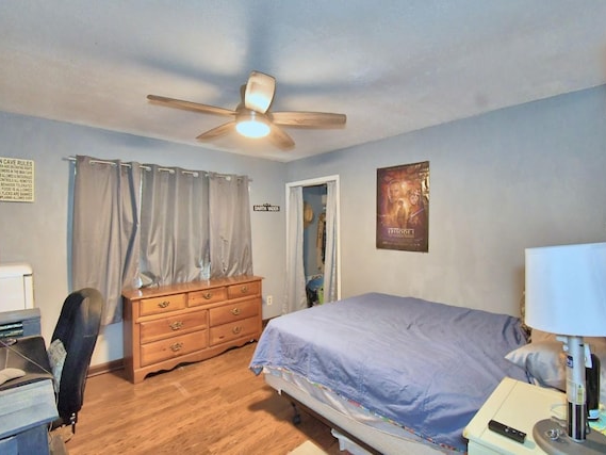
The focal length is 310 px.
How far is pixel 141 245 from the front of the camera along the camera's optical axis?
10.7 ft

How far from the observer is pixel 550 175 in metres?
2.21

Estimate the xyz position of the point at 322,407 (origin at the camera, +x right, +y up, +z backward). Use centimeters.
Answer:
(12, -113, -197)

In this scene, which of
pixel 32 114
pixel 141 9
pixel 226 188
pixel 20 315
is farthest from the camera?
pixel 226 188

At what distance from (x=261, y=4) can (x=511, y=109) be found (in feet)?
6.83

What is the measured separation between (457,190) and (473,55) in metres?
1.29

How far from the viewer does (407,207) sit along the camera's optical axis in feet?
10.1

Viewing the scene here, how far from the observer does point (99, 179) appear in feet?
9.79

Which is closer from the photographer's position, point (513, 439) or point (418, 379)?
point (513, 439)

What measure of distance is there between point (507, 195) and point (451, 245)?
0.61 meters

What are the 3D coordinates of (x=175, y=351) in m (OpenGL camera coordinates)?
(-1.22, -1.19, -3.06)

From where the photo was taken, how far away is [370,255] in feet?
11.3

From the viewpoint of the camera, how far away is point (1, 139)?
2.59 m

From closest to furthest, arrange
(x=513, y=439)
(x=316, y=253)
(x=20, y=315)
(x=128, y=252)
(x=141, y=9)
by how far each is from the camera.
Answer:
(x=513, y=439) → (x=141, y=9) → (x=20, y=315) → (x=128, y=252) → (x=316, y=253)

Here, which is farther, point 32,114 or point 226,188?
point 226,188

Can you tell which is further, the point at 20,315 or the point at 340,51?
the point at 20,315

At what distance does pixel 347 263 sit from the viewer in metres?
3.69

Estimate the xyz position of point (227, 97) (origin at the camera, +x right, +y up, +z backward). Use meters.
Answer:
(-0.53, 0.92, -2.25)

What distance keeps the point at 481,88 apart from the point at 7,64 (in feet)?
9.44

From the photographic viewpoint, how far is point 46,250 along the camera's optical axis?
280 cm

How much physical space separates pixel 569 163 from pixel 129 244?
376 cm

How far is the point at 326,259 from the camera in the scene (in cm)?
407

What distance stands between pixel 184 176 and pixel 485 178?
2980mm
